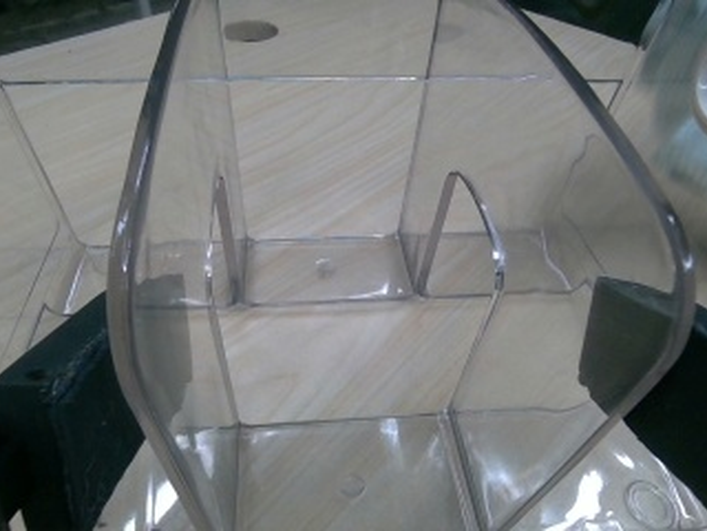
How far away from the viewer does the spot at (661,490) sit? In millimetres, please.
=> 165
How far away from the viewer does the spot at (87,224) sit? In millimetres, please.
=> 244
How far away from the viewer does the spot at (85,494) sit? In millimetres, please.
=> 60
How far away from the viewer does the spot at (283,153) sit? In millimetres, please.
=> 296
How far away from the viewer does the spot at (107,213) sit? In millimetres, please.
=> 251
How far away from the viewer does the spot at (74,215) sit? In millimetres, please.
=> 249
